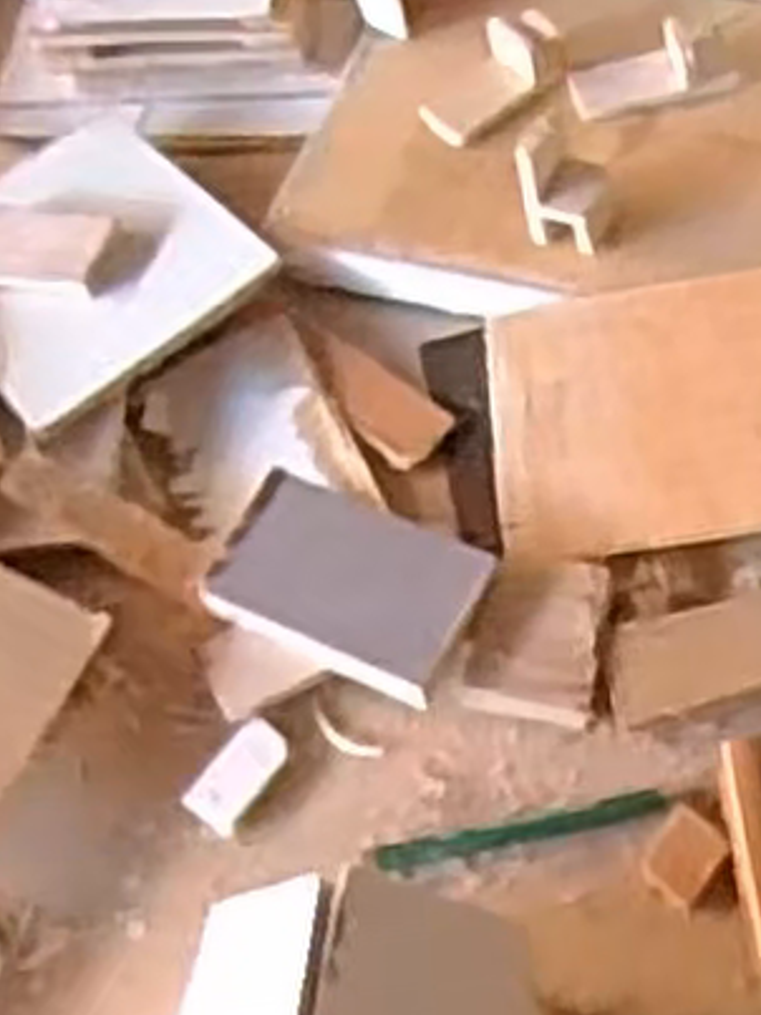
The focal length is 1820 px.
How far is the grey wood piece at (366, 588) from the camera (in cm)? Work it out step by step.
Edge pixels: (232, 535), (463, 634)
Real size ≈ 7.2 cm
Apparent size = √((463 - 232)² + (634 - 535)²) = 251 px
Distance from the camera = focal length × real size / apparent size = 1820 × 7.2 / 251 = 52.2 cm
